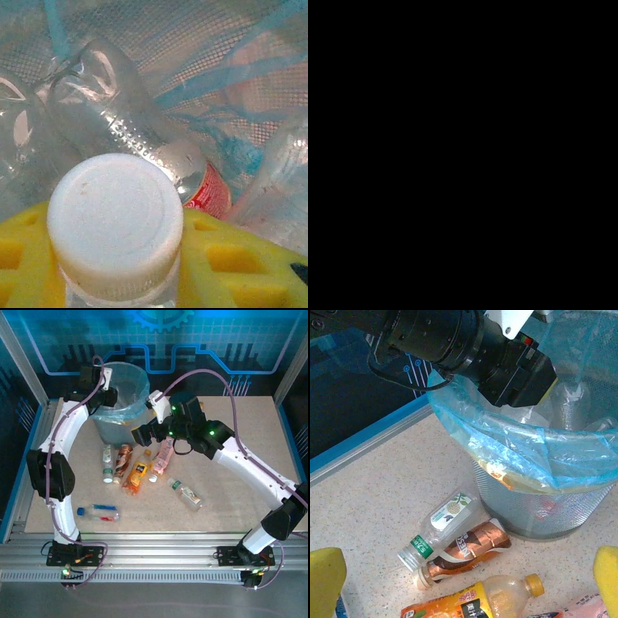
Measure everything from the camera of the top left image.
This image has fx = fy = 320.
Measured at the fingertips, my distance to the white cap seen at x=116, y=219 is 1.0in.
